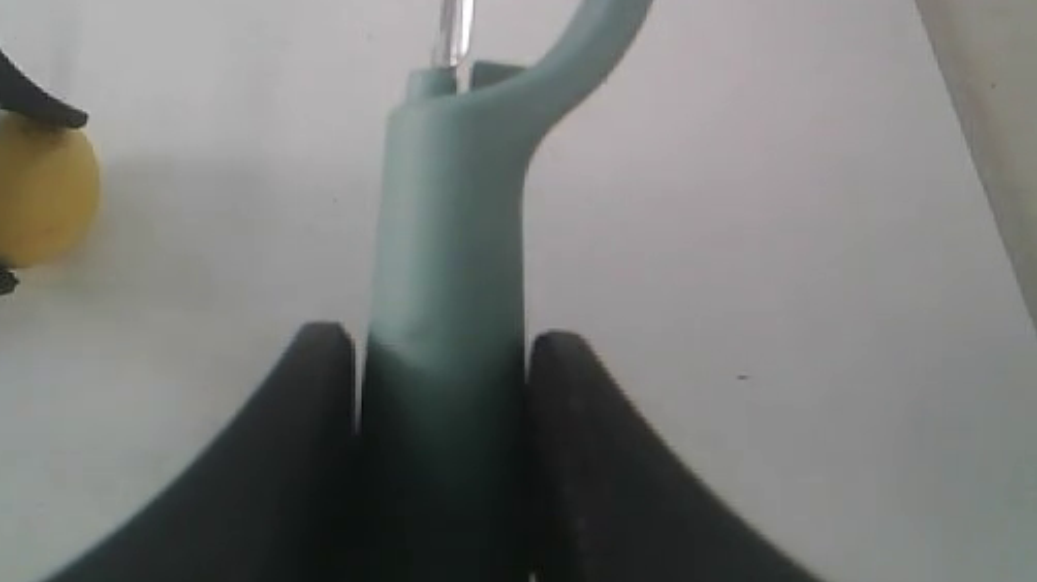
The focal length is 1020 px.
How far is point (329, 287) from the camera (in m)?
0.40
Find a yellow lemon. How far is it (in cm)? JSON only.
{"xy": [29, 207], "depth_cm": 35.4}
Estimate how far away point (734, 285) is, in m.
0.42
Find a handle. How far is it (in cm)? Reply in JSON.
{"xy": [438, 578], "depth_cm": 10.1}
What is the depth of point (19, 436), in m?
0.36
